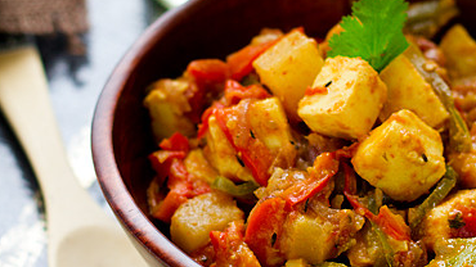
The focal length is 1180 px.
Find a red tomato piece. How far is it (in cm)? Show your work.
Position in the image: (246, 140)
Edge pixels: (227, 108), (266, 184)
Apparent size = √((266 − 227)² + (184 − 108)²) = 85 px
Physical size ≈ 2.7 cm
Depth = focal length × physical size ÷ apparent size = 1180 × 2.7 ÷ 85 = 37.5 cm
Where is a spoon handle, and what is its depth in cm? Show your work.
Position in the image: (35, 127)
Edge pixels: (3, 50), (73, 222)
Apparent size = √((73 − 3)² + (222 − 50)²) = 186 px
Physical size ≈ 7.2 cm
Depth = focal length × physical size ÷ apparent size = 1180 × 7.2 ÷ 186 = 45.7 cm
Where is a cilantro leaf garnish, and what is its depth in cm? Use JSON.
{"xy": [373, 30], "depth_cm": 37.5}
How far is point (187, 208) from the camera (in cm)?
37.0
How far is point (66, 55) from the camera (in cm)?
50.3
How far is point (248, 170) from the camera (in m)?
0.372
